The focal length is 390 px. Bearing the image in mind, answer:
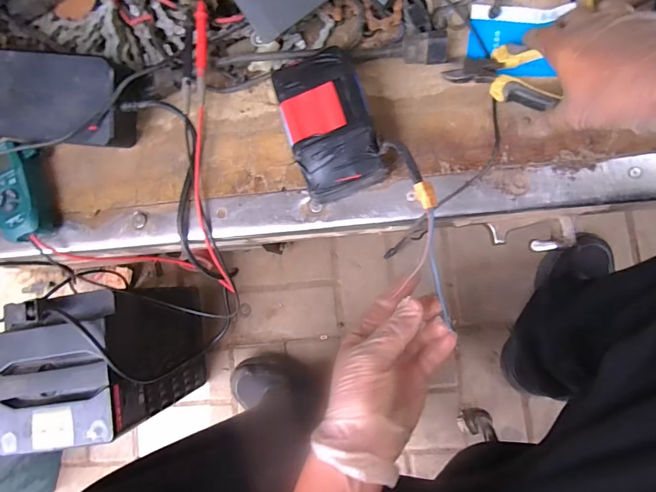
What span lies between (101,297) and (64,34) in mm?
308

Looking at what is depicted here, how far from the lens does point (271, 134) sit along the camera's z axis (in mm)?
411

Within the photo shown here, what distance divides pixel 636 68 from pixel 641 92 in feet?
0.047

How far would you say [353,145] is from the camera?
0.335 m

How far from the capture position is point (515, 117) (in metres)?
0.376

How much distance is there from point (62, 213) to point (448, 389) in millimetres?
618

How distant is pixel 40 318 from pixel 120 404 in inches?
5.59

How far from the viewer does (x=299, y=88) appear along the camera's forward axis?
34.7 centimetres

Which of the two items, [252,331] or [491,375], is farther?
[252,331]

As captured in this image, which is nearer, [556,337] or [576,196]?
[576,196]

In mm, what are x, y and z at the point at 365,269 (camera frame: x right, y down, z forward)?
(68, 42, 685)

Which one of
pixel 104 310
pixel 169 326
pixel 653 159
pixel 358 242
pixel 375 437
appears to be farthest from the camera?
pixel 358 242

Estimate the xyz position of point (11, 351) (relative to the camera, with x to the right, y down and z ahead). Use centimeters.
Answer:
(-38.9, 12.9, 47.7)

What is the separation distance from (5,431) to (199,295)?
0.325 metres

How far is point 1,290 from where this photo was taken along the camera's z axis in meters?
0.780

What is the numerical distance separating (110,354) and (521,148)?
509mm

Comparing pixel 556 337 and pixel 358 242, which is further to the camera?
pixel 358 242

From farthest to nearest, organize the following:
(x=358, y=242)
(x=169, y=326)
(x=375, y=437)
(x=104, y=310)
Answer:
(x=358, y=242) → (x=169, y=326) → (x=104, y=310) → (x=375, y=437)

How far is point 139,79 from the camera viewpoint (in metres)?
0.407

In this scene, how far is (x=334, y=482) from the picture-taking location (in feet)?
0.870

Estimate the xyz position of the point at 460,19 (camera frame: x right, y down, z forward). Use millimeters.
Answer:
(136, -231, 391)

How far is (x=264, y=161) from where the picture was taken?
40.7 cm

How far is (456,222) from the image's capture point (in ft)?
1.378
